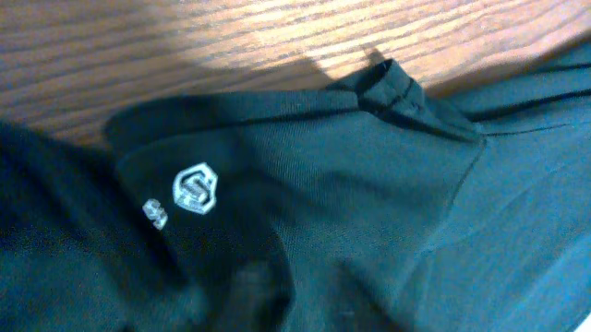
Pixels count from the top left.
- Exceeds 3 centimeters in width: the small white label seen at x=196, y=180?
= No.
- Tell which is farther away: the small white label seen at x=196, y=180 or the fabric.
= fabric
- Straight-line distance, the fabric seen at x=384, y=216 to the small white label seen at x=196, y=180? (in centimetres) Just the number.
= 8.6
